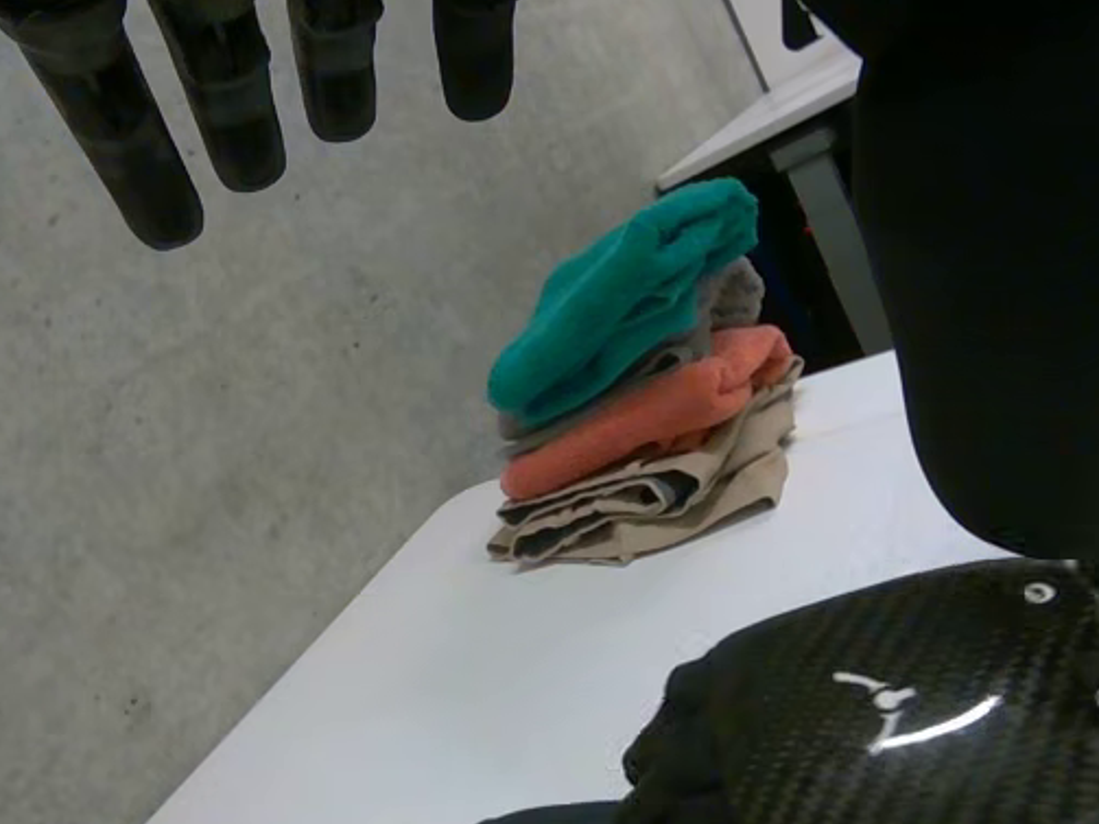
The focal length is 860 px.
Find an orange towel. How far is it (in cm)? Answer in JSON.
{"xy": [671, 409], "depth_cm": 58.8}
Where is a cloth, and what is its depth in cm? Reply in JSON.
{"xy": [615, 300], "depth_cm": 56.1}
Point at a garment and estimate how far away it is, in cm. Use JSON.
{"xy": [730, 293], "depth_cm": 66.7}
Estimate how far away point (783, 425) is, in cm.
64.9
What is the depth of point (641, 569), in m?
0.60
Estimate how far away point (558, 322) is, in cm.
59.7
